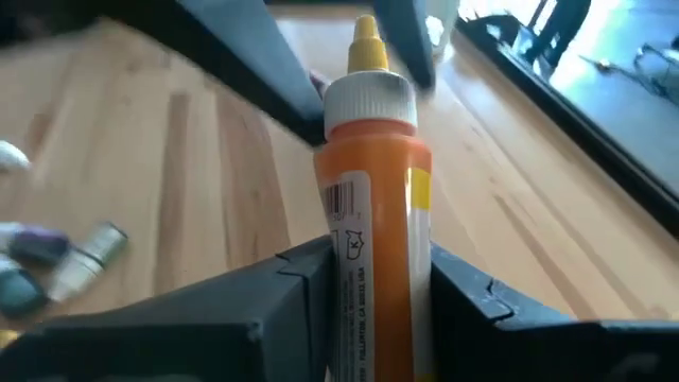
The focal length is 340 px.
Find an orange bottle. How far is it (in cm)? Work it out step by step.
Pixel: (372, 216)
Edge pixels: (321, 199), (430, 197)
Apparent size = √((430 − 321)² + (199 − 197)²) = 109 px
Physical size ≈ 2.8 cm
Distance from the camera = focal length × physical size / apparent size = 340 × 2.8 / 109 = 8.7 cm
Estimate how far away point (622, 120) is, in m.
2.07
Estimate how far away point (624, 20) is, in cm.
315.9
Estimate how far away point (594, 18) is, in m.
3.11
